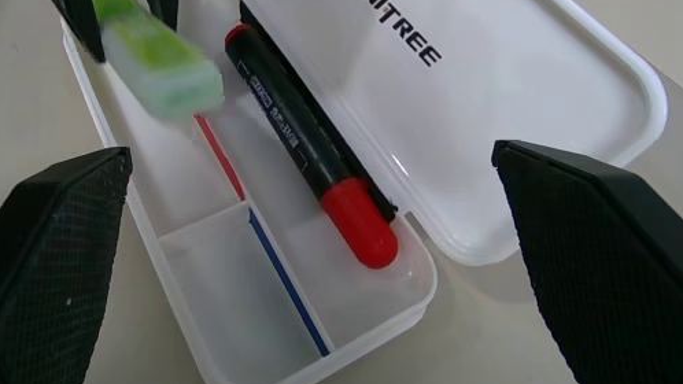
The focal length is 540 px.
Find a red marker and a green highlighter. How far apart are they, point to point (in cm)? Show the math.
Red marker: at (342, 194), depth ≈ 20.0 cm
Green highlighter: at (165, 70), depth ≈ 17.6 cm
Gap in the image plane ≈ 7.4 cm
Depth gap = 20.0 − 17.6 = 2.4 cm
Total distance = √(gap in the image plane² + depth gap²) = √(7.4² + 2.4²) = 7.8 cm
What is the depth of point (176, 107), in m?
0.178
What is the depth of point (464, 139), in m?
0.196
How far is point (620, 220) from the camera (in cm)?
6.7
